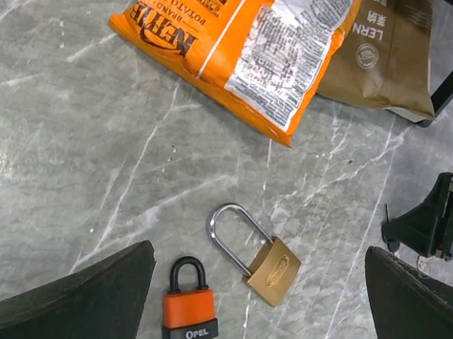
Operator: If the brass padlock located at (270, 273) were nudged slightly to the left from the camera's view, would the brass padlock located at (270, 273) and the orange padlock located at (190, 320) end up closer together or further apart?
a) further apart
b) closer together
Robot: b)
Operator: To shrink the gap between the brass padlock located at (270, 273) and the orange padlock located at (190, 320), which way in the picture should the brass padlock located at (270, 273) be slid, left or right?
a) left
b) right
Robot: a)
